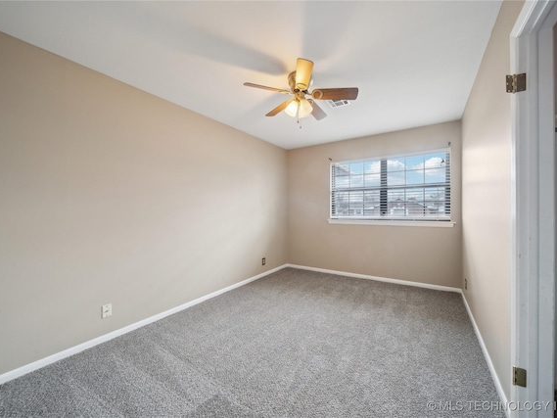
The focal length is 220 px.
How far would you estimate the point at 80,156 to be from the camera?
208cm

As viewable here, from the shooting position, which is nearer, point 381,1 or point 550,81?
point 550,81

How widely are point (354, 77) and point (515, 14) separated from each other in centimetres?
113

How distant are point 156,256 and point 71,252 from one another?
2.33 feet

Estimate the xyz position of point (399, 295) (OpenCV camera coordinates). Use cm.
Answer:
(171, 120, 299)

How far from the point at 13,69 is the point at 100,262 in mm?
1608

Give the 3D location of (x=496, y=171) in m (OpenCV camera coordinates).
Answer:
(1.44, -0.25, 1.37)

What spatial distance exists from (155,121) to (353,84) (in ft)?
7.18

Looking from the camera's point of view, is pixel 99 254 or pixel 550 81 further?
pixel 99 254

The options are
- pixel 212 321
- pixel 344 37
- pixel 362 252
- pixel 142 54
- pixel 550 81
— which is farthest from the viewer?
pixel 362 252

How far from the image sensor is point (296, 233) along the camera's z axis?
14.8 feet

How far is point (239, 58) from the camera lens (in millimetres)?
1884

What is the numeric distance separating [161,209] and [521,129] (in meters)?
3.05

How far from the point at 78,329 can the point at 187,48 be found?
255 cm

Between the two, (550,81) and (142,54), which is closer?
(550,81)

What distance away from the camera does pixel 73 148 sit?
6.71 ft

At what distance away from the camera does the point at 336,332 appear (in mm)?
2193

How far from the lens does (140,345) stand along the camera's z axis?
83.4 inches

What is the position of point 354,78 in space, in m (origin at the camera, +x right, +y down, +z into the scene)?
(0.75, -1.25, 2.09)

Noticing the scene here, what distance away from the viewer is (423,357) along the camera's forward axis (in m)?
1.74

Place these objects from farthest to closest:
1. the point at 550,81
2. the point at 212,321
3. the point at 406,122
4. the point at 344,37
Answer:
1. the point at 406,122
2. the point at 212,321
3. the point at 344,37
4. the point at 550,81

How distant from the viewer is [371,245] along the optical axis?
3644 mm

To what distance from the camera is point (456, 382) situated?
4.82 ft
